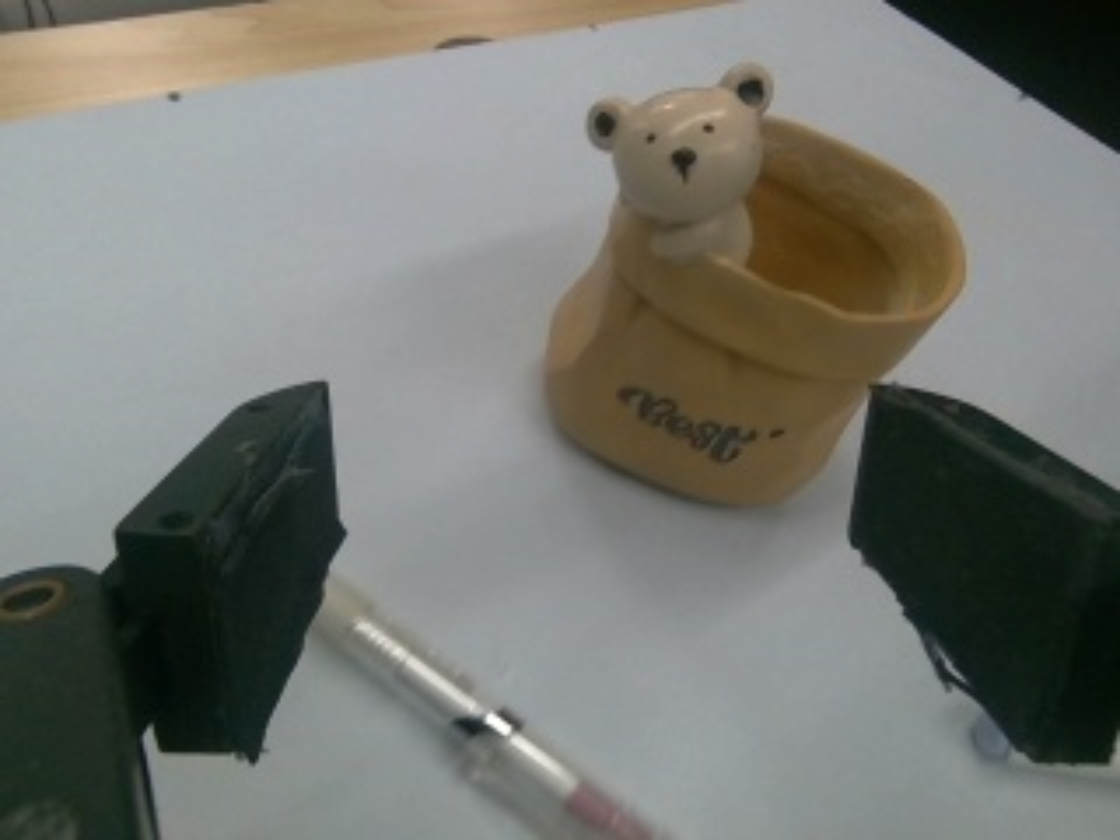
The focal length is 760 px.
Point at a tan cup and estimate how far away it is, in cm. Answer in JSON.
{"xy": [715, 358], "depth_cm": 16.7}
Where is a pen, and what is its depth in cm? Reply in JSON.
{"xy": [516, 764], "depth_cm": 16.3}
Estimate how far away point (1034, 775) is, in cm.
18.0
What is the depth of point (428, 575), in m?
0.188
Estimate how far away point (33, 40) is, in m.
0.335
